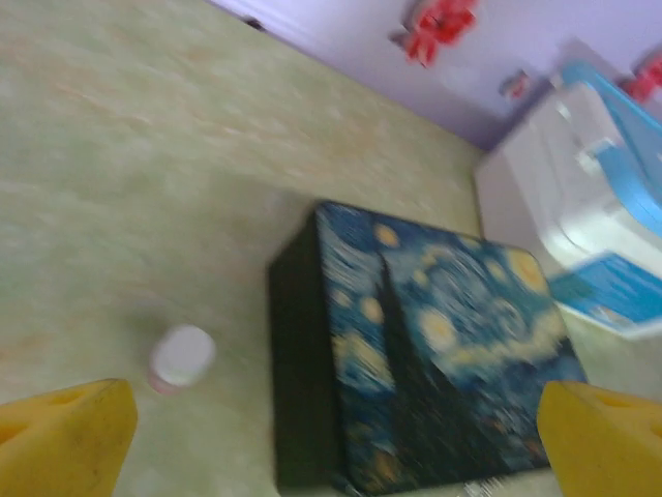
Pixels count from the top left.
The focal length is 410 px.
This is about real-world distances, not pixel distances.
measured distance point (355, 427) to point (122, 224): 21cm
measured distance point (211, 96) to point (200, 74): 3cm
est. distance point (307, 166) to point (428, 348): 23cm
